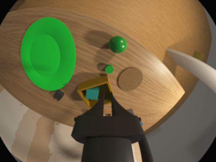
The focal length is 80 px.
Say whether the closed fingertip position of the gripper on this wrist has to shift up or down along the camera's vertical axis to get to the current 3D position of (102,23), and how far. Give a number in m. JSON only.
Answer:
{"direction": "up", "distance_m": 0.178}

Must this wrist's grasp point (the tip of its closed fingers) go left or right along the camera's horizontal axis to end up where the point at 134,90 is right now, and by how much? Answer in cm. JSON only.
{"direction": "right", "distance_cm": 10.8}

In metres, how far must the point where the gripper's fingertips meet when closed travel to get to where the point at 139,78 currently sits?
0.159

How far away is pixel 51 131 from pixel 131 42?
734 millimetres

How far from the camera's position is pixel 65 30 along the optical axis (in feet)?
0.473

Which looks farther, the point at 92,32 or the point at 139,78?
the point at 139,78

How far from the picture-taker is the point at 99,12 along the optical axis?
66.0 centimetres

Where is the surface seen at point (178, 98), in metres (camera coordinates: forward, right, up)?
(0.410, 0.563, -0.141)

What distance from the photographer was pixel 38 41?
0.145 meters

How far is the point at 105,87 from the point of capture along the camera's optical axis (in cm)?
26.2

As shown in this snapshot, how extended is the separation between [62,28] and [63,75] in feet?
0.462

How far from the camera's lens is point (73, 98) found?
0.909 ft

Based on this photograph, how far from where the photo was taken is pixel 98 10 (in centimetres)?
63.8

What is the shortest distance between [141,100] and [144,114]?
0.154 metres

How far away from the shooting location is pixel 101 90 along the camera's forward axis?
268 mm

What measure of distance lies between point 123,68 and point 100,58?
0.264 feet

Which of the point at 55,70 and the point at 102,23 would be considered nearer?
the point at 102,23

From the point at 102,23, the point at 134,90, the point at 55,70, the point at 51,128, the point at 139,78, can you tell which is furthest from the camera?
the point at 51,128

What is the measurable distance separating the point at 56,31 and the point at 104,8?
0.912m

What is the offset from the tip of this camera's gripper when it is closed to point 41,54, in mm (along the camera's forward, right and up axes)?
(15, -218, 111)

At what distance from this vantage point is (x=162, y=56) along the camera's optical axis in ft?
3.408

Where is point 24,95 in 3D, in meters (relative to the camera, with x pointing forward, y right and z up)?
(0.239, -0.495, -0.084)

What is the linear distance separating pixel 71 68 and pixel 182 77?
8.281ft

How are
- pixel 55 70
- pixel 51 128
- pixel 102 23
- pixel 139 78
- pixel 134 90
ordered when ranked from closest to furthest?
pixel 102 23 < pixel 55 70 < pixel 139 78 < pixel 134 90 < pixel 51 128

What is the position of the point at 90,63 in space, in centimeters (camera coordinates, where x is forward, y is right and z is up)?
(21.6, -5.2, 5.2)

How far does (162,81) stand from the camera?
11.36 inches
